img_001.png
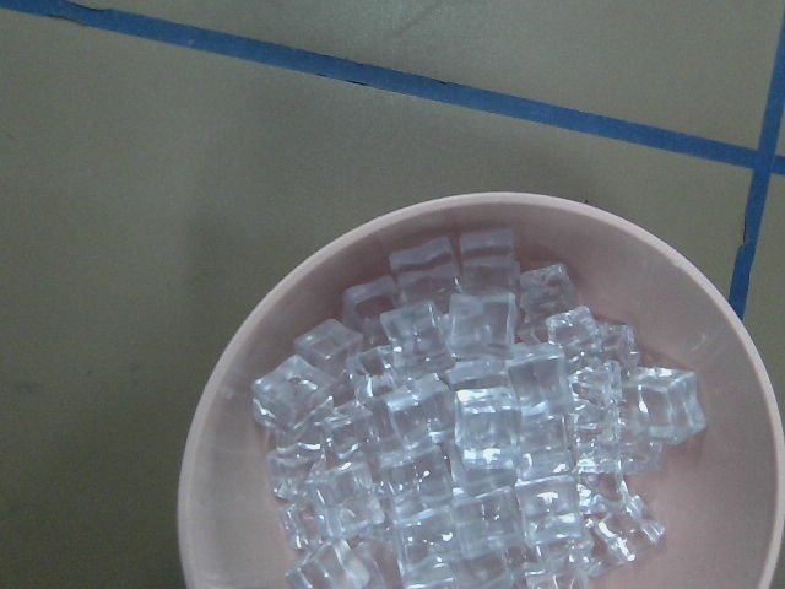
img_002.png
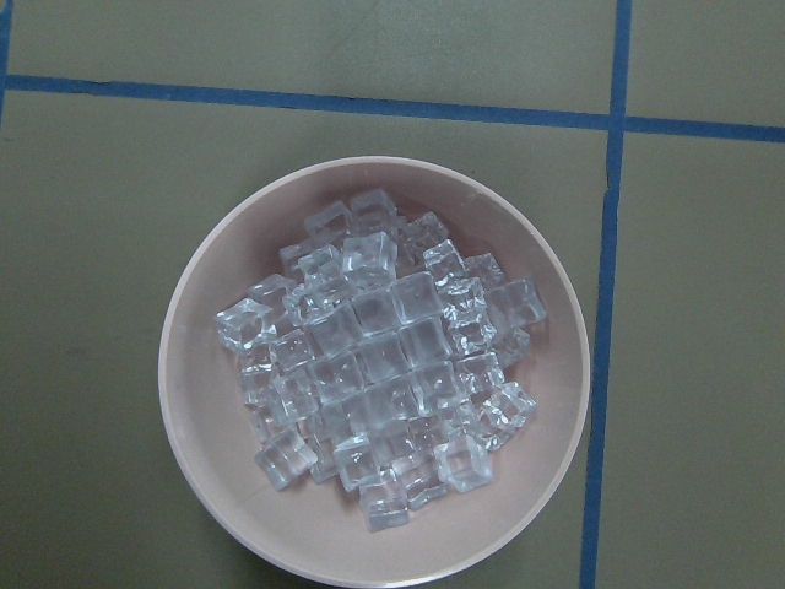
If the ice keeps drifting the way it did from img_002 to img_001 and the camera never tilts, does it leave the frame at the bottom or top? Top.
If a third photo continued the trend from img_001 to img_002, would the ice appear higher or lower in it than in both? Lower.
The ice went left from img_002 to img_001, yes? No.
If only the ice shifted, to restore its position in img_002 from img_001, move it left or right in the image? Left.
